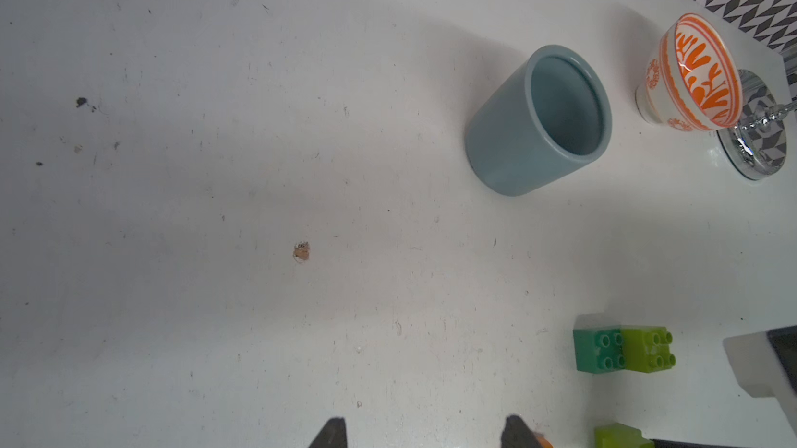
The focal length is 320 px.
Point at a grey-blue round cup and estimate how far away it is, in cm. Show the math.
Pixel: (539, 131)
Endpoints: (500, 86), (579, 168)
Apparent span = √((579 − 500)² + (168 − 86)²) = 114 px
True span ≈ 7.3 cm
Depth = focal length × true span / apparent span = 320 × 7.3 / 114 = 20.5 cm
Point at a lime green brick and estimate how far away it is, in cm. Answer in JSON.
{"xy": [647, 357], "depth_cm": 25.6}
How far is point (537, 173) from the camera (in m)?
0.224
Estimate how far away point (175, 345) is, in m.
0.169
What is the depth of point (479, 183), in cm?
26.3
